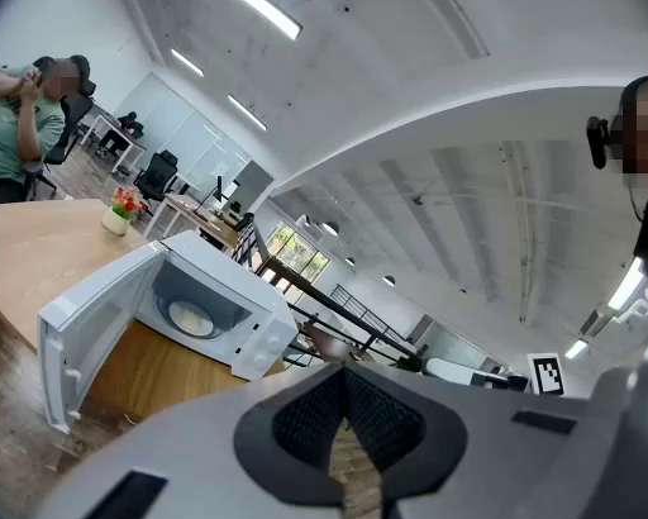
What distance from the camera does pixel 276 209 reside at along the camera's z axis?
5828 millimetres

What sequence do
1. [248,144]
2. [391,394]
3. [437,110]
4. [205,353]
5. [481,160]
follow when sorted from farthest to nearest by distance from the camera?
[248,144] → [481,160] → [437,110] → [205,353] → [391,394]

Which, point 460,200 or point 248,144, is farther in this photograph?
point 248,144

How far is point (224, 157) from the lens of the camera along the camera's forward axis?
4.329 metres

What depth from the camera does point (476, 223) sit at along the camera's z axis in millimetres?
2734

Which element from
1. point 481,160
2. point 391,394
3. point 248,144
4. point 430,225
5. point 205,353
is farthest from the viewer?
point 248,144

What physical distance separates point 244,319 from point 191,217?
1.950 metres

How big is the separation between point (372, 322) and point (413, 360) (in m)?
3.676

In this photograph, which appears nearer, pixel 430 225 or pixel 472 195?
pixel 472 195

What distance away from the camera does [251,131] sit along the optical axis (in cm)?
436.4

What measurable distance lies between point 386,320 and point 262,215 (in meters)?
5.238

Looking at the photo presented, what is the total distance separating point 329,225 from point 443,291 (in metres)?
4.010

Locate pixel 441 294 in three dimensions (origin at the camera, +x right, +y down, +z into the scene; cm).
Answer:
(360.9, 107.1, 523.8)

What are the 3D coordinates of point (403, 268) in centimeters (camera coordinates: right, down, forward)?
(264.6, 31.3, 607.2)

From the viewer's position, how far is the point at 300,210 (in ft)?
20.554

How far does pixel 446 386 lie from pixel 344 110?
12.107ft

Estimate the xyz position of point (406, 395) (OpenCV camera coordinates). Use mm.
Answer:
(33, 56, 63)

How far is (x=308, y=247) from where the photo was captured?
6046 mm

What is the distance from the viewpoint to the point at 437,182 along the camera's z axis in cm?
275.2

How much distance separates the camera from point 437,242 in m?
3.987

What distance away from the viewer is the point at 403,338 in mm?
5736

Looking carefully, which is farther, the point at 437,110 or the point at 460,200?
the point at 460,200

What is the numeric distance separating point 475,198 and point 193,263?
345.8cm
